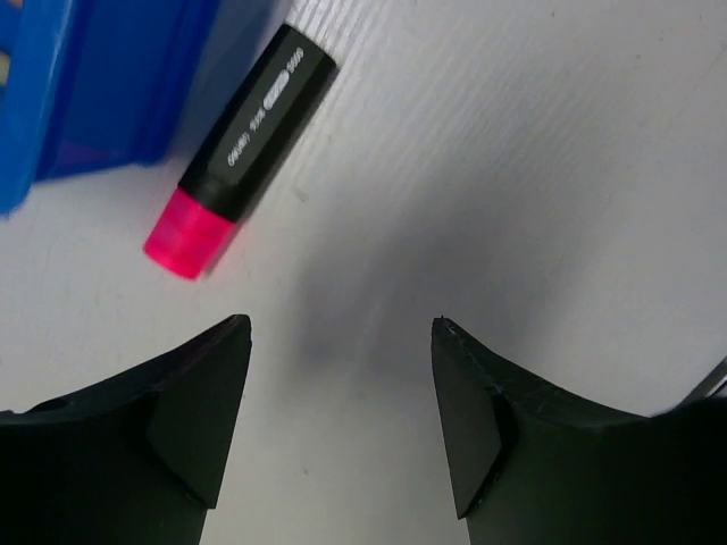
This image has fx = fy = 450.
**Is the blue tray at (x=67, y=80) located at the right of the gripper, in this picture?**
no

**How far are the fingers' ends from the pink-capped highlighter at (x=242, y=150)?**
0.075m

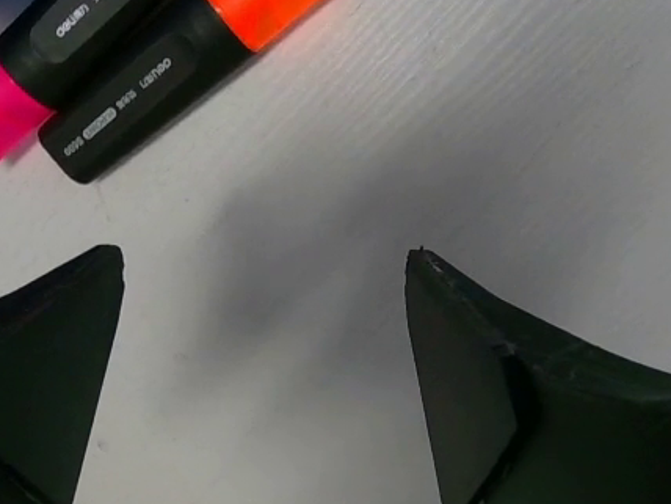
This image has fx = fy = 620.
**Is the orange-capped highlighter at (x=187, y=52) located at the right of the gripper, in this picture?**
no

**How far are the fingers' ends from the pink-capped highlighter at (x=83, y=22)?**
0.091m

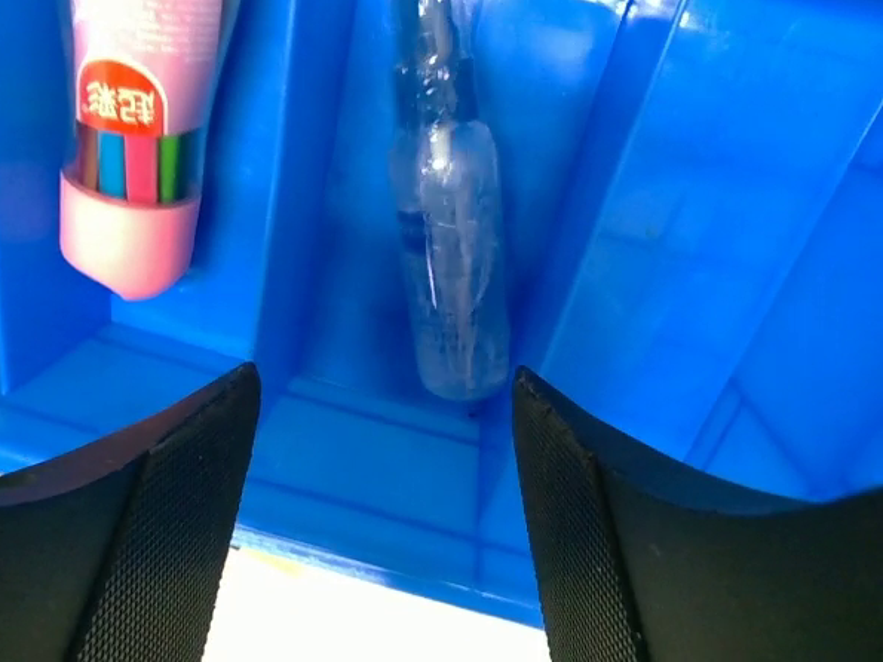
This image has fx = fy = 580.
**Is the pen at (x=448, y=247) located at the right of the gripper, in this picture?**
yes

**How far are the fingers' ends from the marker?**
0.102m

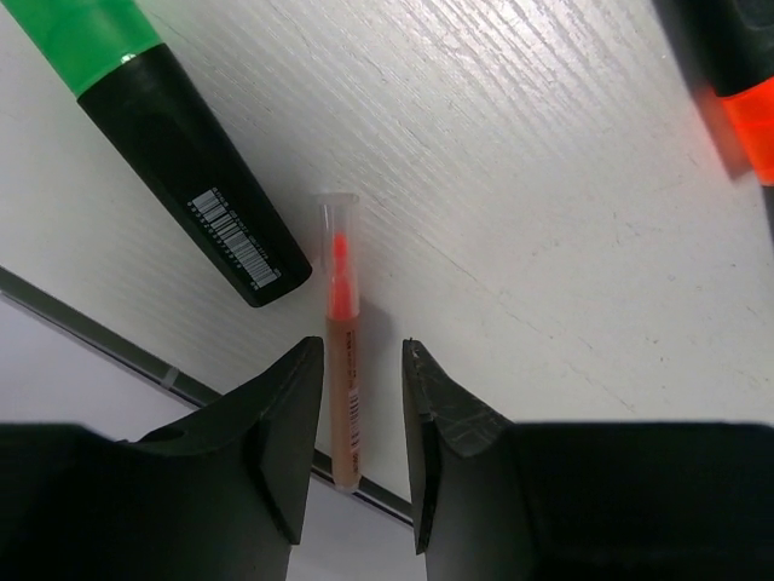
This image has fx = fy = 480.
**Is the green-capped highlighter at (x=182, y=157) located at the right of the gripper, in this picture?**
no

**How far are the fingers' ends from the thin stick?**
0.016m

